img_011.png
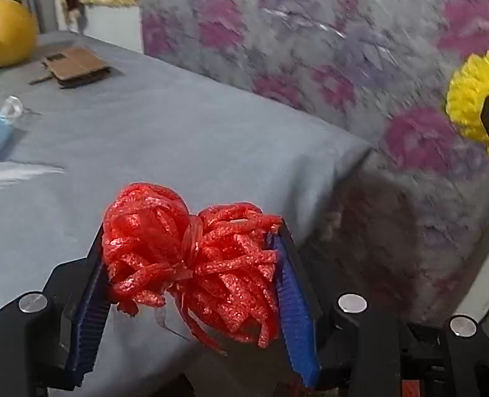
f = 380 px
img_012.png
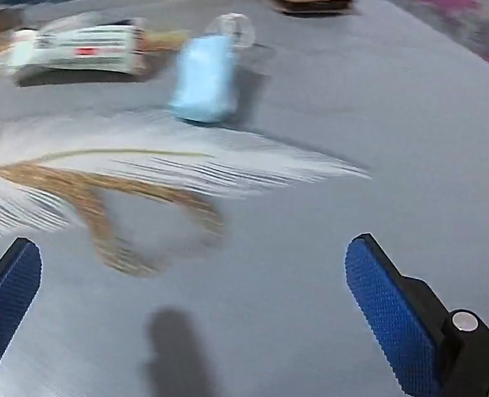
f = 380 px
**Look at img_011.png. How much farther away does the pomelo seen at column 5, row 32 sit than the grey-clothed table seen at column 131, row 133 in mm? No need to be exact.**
140 millimeters

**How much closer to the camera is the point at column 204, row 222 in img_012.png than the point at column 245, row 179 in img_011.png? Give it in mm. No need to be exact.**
137 millimeters

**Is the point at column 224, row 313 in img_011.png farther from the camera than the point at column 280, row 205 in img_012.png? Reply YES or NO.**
NO

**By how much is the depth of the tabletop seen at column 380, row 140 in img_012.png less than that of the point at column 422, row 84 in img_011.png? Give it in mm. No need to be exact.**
199 millimeters

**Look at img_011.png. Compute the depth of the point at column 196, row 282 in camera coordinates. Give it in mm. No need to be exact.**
109 millimeters

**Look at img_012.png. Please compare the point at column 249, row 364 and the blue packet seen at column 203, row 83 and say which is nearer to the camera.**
the point at column 249, row 364

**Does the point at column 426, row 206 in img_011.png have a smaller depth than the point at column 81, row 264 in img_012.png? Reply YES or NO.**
NO

